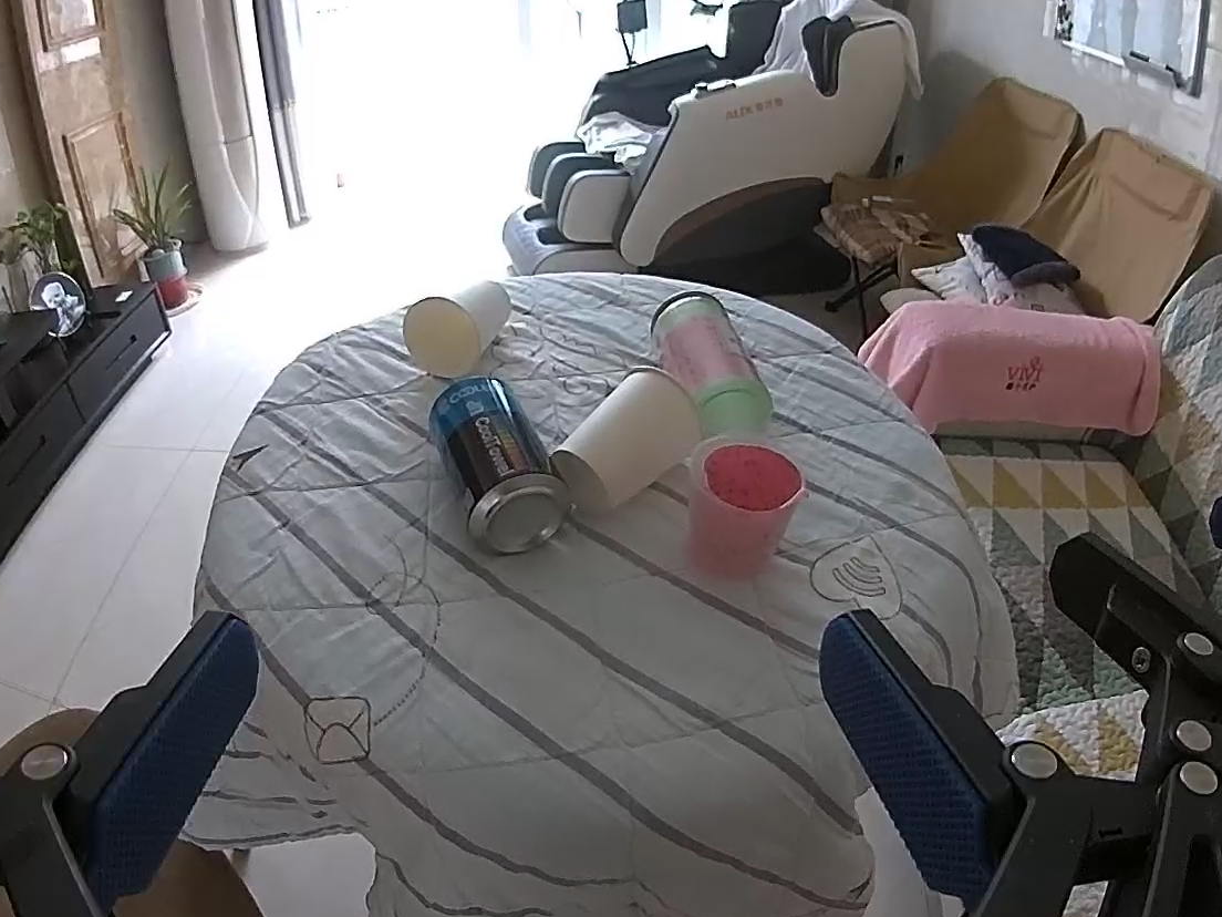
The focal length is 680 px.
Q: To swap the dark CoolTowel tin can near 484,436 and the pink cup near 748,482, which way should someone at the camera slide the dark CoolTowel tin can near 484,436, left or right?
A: right
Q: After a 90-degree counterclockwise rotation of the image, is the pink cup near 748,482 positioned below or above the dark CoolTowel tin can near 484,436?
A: above
